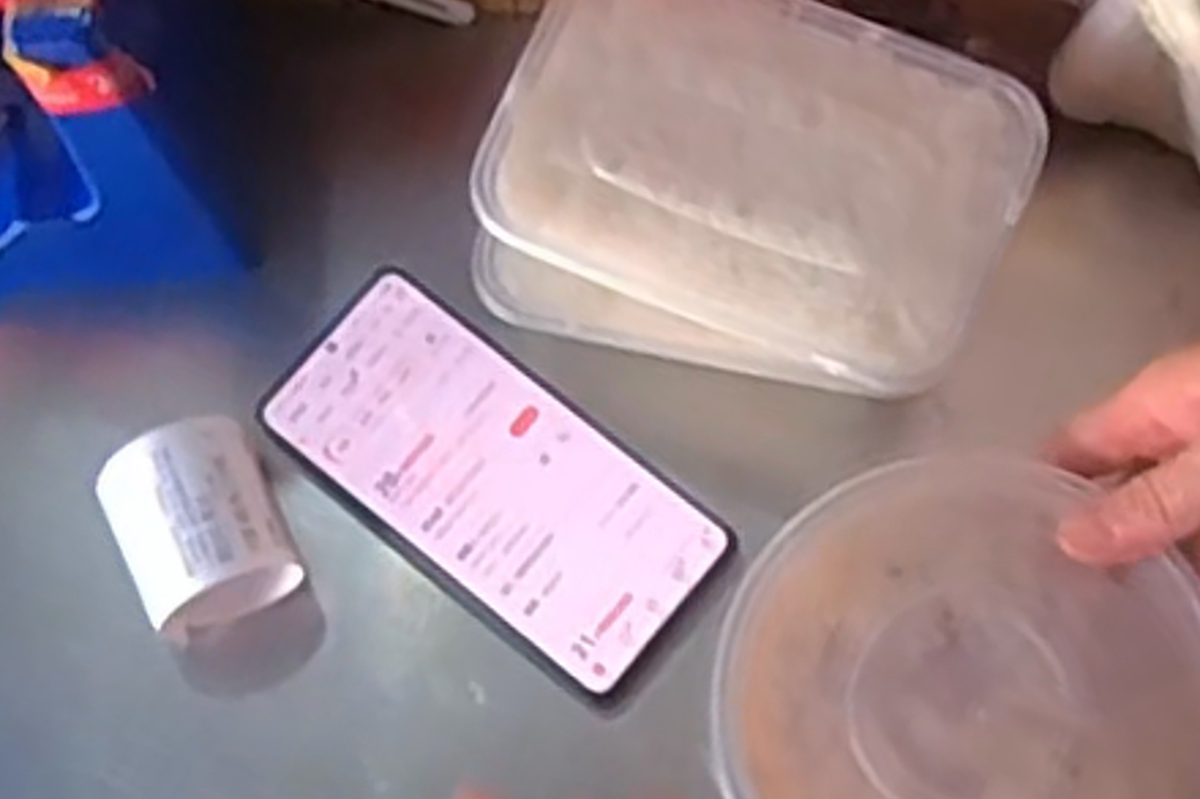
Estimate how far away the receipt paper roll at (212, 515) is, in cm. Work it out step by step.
Opposite edges: (158, 427), (238, 623)
Physical size parallel to the image plane ≈ 6.8 cm
Size in the image = √((238 − 158)² + (623 − 427)²) = 212 px
Focal length ≈ 1550 px
Depth = focal length × physical size ÷ size in the image = 1550 × 6.8 ÷ 212 = 49.7 cm
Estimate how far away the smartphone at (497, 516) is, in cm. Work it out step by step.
Opposite edges: (314, 343), (673, 629)
Physical size parallel to the image plane ≈ 15.3 cm
Size in the image = √((673 − 314)² + (629 − 343)²) = 459 px
Depth = focal length × physical size ÷ size in the image = 1550 × 15.3 ÷ 459 = 51.7 cm
